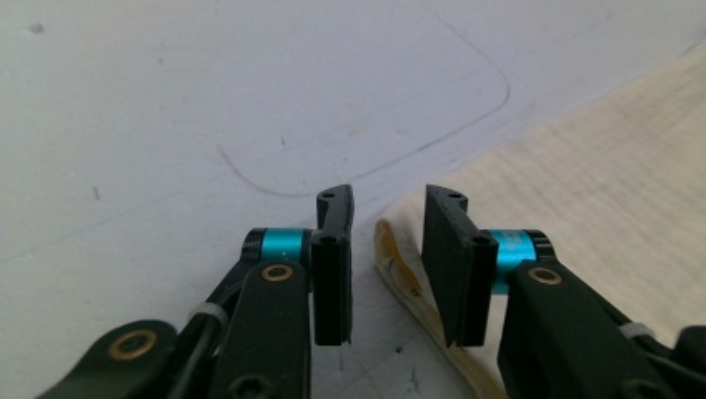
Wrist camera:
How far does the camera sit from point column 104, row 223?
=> 11.5 cm
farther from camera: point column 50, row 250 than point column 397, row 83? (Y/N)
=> N
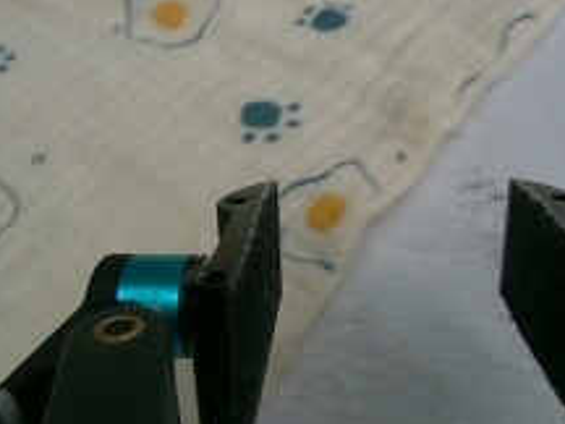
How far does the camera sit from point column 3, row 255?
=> 13.8 cm
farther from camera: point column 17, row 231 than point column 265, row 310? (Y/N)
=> Y
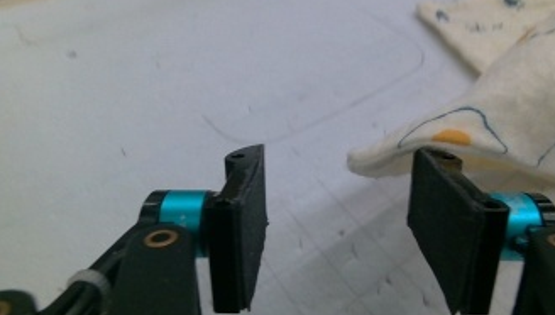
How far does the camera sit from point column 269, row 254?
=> 14.3 cm
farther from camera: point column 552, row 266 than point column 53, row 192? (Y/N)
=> N
